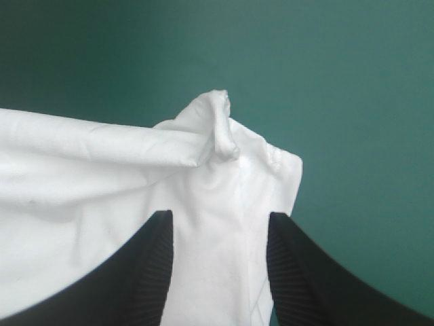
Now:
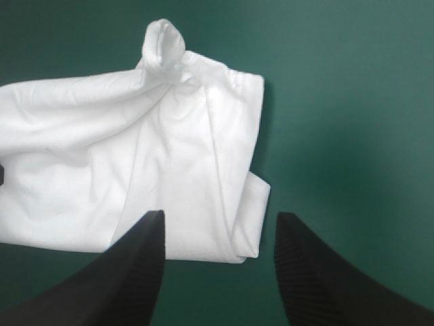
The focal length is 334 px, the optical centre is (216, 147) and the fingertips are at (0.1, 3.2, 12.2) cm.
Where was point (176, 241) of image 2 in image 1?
[188, 319]
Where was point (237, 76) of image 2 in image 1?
[275, 152]
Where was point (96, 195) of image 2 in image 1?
[81, 258]
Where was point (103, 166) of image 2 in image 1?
[95, 225]
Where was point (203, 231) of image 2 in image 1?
[222, 312]
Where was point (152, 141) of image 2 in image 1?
[171, 207]
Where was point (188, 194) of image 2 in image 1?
[212, 271]
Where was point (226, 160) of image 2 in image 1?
[255, 238]
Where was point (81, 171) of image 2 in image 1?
[61, 228]
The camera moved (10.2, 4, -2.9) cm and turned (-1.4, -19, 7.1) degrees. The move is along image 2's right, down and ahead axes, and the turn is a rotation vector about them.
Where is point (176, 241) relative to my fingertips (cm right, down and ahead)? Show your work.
Match in image 1: (188, 319)
Lens distortion: small
Corrected for the turn = (188, 319) rotated by (1.4, 19, -7.1) degrees = (322, 310)
Disparity in x = 322 − 176 = 146 px
Pixels from centre = 322 − 216 = 106 px
Depth = (focal length × move right − pixels from centre × move ahead) / disparity = (334 × 10.2 − 106 × (-2.9)) / 146 = (3406.8 − (-307.4)) / 146 = 3714.2 / 146 = 25.4 cm
Right of the camera = (x − centre x) × depth / focal length = (176 − 216) × 25.4 / 334 = -3.0 cm
Down from the camera = (y − centre y) × depth / focal length = (241 − 147) × 25.4 / 334 = 7.1 cm
From the fingertips = (right, down, depth) − fingertips = (-3.0, 7.1, 25.4) − (0.1, 3.2, 12.2) = (-3.1, 3.9, 13.2) cm
Between the fingers? no
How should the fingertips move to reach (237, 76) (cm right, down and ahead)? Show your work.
Match in image 1: (275, 152)
Lens distortion: small
Corrected for the turn = (275, 152) rotated by (1.4, 19, -7.1) degrees = (401, 128)
Disparity in x = 401 − 237 = 164 px
Pixels from centre = 401 − 216 = 185 px
Depth = (focal length × move right − pixels from centre × move ahead) / disparity = (334 × 10.2 − 185 × (-2.9)) / 164 = (3406.8 − (-536.5)) / 164 = 3943.3 / 164 = 24.0 cm
Right of the camera = (x − centre x) × depth / focal length = (237 − 216) × 24.0 / 334 = 1.5 cm
Down from the camera = (y − centre y) × depth / focal length = (76 − 147) × 24.0 / 334 = -5.1 cm
From the fingertips = (right, down, depth) − fingertips = (1.5, -5.1, 24.0) − (0.1, 3.2, 12.2) = (1.4, -8.3, 11.8) cm
Between the fingers? no
